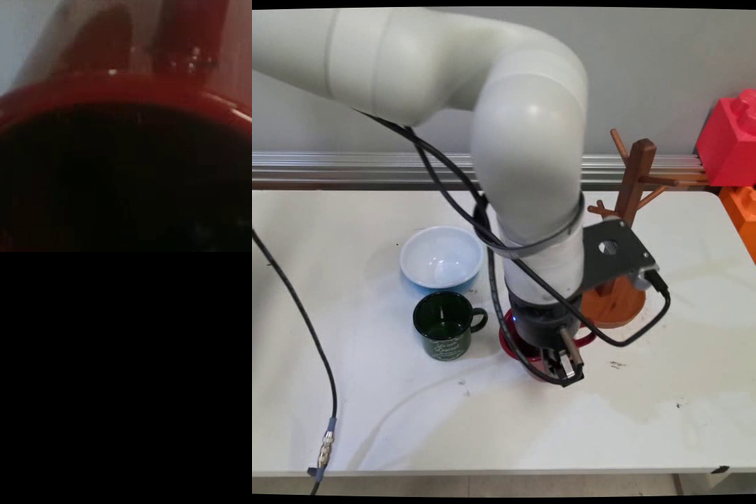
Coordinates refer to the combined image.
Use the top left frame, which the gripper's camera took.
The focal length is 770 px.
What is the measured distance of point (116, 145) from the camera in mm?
221

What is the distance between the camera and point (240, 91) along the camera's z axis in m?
0.139

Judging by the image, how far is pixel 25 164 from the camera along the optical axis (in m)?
0.205

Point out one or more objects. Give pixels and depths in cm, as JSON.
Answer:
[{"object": "red mug", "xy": [189, 88], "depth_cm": 13.2}]

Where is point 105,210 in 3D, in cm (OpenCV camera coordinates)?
(-0.6, 2.3, 21.9)

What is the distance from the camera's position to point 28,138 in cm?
20.5

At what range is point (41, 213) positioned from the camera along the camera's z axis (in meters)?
0.207

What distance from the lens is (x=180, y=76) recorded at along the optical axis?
0.445 ft

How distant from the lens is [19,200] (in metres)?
0.203

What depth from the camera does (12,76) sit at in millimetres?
302

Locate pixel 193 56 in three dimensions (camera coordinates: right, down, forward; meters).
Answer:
(0.012, -0.013, 0.139)
